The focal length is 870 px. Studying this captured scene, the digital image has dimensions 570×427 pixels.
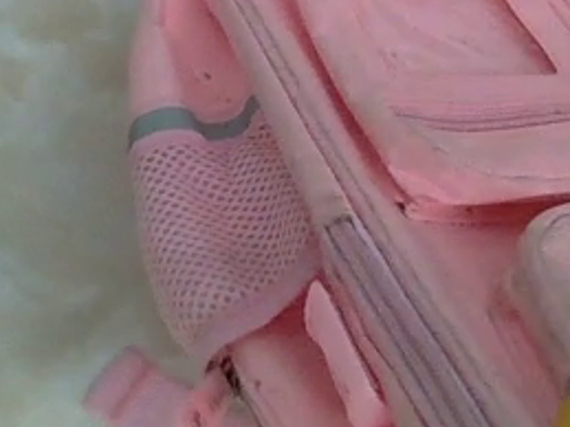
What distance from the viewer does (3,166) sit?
0.342 m

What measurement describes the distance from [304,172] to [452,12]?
12.0cm

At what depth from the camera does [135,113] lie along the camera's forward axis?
0.292m

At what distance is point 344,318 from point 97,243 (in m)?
0.133

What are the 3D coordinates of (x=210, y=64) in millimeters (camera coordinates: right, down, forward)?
(-27, -53, 303)

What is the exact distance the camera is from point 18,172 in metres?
0.342

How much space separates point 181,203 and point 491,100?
0.371 feet

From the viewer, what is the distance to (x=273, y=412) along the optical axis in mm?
238

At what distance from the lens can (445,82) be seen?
30.2cm

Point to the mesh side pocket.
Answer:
(221, 227)

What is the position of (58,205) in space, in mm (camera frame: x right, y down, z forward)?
(-89, -3, 338)

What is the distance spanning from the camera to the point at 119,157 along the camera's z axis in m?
0.352

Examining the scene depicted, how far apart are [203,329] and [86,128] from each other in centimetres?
13.9

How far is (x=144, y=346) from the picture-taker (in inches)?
12.55

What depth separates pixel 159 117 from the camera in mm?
288
